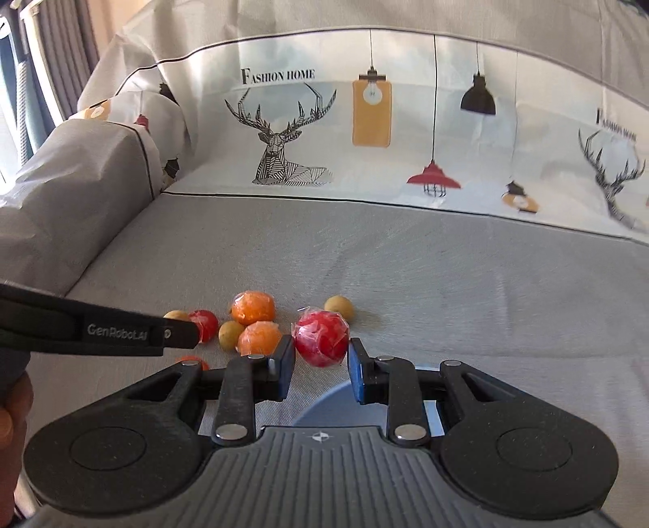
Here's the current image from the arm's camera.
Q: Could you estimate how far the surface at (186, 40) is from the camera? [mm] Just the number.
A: 388
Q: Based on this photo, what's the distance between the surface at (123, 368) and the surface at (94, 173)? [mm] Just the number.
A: 255
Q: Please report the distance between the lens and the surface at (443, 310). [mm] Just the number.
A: 275
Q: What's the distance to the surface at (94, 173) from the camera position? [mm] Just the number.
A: 303
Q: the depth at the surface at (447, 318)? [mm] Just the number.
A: 269
